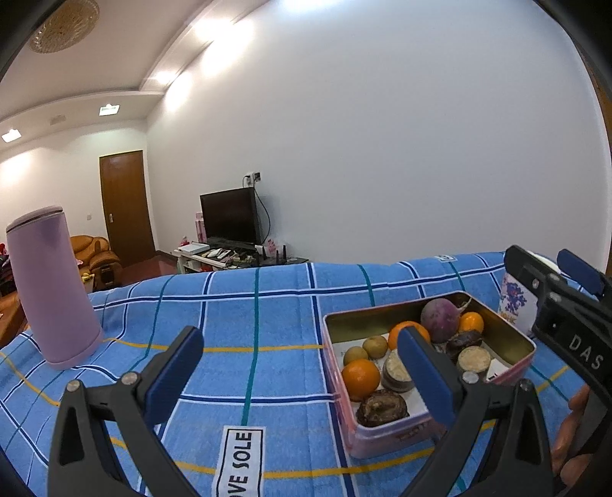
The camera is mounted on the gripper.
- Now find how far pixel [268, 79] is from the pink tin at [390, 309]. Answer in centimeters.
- Straight line: 184.6 centimeters.
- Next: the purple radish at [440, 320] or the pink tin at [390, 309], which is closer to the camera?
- The purple radish, I think.
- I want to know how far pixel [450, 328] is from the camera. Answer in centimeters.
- It's 21.6 centimeters away.
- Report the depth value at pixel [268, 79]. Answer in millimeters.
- 1363 millimeters, roughly.
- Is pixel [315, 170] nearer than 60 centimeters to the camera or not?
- no
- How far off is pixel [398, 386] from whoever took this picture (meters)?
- It's roughly 0.165 meters from the lens.
